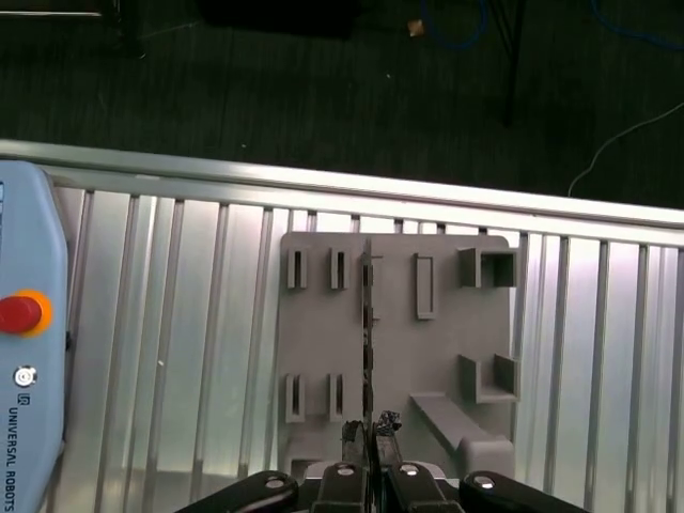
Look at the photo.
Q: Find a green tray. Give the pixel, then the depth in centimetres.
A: Not found
Q: Give the pixel coordinates of a grey moulded tray.
A: <322, 342>
Q: Checking: how far is the red button from my camera right now?
A: Approx. 31.2 cm
